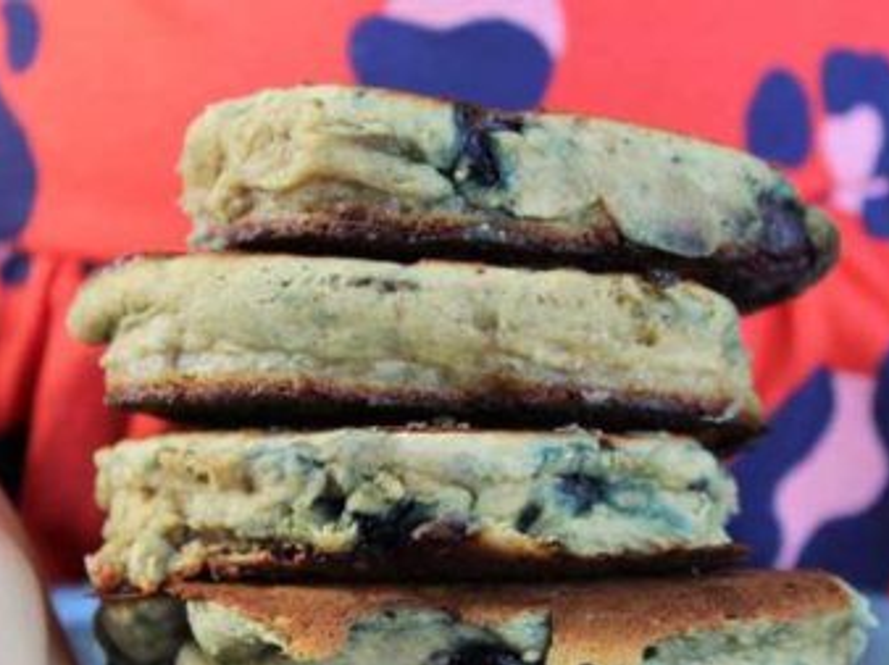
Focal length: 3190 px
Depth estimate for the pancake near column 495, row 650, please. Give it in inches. The distance from the camera to the pancake near column 495, row 650 is 13.6in.
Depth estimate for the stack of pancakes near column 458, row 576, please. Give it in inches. The distance from the camera to the stack of pancakes near column 458, row 576 is 13.9in.
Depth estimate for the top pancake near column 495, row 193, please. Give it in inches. The distance from the camera to the top pancake near column 495, row 193 is 13.9in.
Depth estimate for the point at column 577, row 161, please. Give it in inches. The distance from the camera to the point at column 577, row 161 is 13.9in.
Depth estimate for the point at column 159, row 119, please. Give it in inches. The distance from the camera to the point at column 159, row 119 is 19.2in.
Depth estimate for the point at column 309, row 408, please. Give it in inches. The distance from the camera to the point at column 309, row 408 is 13.8in.
